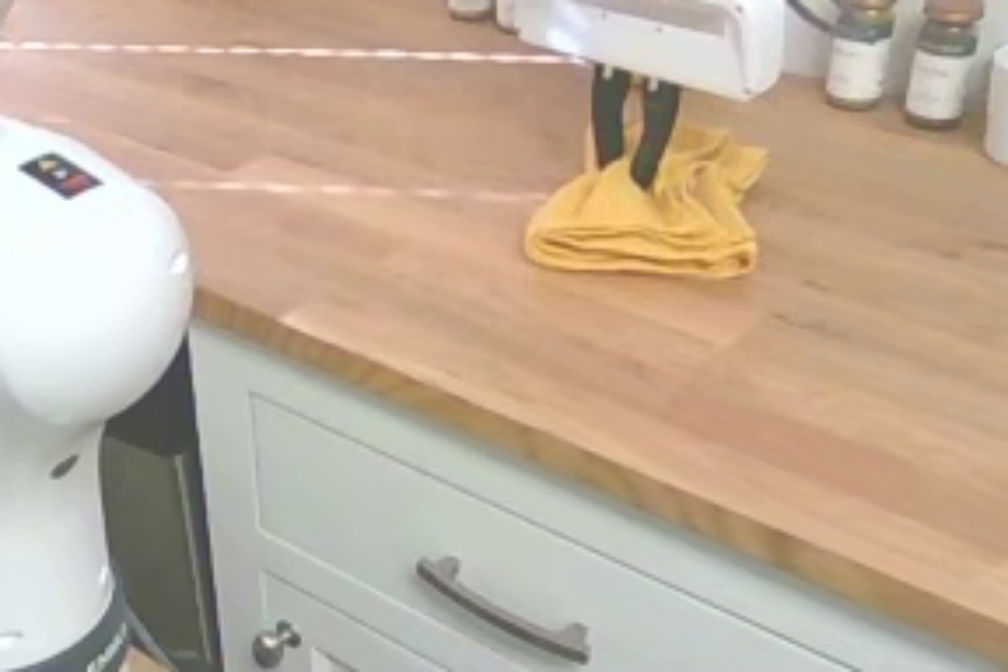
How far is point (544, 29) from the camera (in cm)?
100.0
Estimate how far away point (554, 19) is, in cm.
99.0
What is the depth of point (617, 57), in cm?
96.8
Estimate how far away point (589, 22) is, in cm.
97.2
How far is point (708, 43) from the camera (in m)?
0.92
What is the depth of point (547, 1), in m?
0.99
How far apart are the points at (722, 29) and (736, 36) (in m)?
0.01
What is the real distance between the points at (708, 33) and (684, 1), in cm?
2.7
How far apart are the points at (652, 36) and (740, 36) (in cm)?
6.9
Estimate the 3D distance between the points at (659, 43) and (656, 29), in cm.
1.0
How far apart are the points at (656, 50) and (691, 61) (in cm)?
2.8
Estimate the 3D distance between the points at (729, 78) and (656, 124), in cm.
7.6
